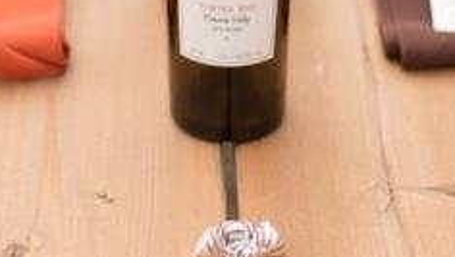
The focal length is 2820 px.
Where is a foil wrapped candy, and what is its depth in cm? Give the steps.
Pixel: (240, 244)
Opposite edges: (195, 248), (282, 238)
Size in pixels = sqrt((282 - 195)^2 + (248 - 238)^2) = 88 px
Actual size ≈ 5.4 cm
Depth = focal length * actual size / size in pixels = 2820 * 5.4 / 88 = 173.0 cm
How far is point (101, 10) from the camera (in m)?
2.05
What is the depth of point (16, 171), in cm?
184.4
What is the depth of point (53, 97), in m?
1.93
